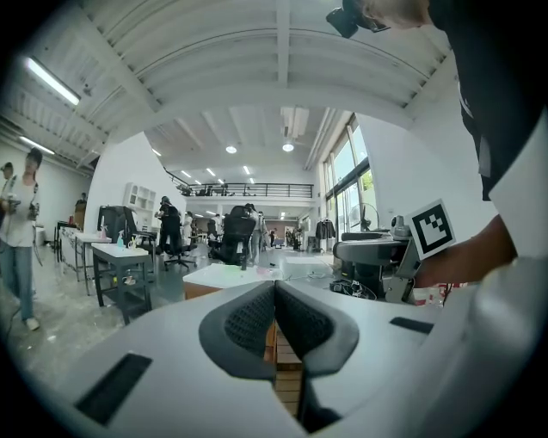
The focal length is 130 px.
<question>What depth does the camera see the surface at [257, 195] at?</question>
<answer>7.45 metres</answer>
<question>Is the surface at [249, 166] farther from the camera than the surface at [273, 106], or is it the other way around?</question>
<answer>The surface at [249, 166]</answer>
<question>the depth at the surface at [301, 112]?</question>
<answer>4.23 metres</answer>
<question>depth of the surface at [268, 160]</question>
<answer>7.47 metres</answer>
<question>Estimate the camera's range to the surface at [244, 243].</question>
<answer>1.94 metres</answer>
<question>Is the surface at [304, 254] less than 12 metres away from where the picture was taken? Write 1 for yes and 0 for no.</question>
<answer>1</answer>
